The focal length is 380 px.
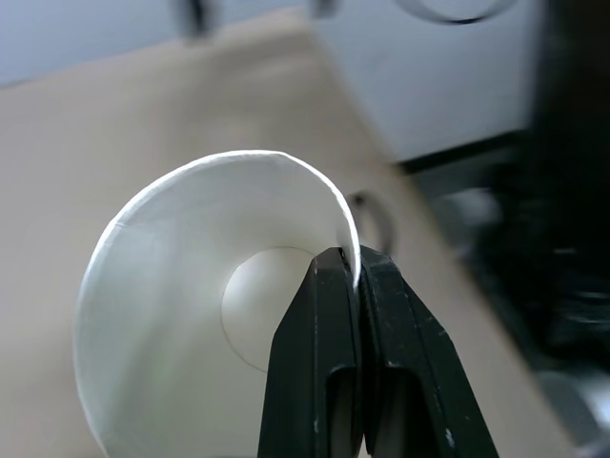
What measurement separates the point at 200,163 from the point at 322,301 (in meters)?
0.046

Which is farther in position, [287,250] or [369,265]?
[287,250]

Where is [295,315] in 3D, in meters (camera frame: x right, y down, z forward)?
(-0.002, 0.015, 0.067)

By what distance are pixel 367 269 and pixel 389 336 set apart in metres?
0.016

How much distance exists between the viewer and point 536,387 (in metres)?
0.269

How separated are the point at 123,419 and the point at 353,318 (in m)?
0.060

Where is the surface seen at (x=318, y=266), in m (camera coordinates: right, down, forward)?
(0.003, 0.007, 0.077)

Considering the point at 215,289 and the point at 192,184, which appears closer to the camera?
the point at 192,184

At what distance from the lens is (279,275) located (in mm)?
145

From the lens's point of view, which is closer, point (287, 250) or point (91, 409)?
point (91, 409)

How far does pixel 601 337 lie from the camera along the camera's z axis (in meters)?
0.366

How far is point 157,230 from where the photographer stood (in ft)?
0.334

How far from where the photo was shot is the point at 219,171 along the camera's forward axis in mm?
94

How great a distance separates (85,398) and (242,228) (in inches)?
2.60

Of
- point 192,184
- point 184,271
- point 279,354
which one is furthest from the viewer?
point 184,271

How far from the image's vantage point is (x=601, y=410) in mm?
342

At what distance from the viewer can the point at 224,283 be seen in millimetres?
143

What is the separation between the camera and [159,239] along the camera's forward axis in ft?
0.343

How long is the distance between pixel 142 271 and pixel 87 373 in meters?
0.029

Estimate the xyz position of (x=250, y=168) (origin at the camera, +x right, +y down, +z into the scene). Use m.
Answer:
(-0.013, -0.015, 0.091)

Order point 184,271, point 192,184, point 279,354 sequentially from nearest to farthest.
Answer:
point 279,354, point 192,184, point 184,271

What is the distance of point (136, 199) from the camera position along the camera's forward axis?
9.2 centimetres

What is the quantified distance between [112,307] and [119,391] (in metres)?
0.020
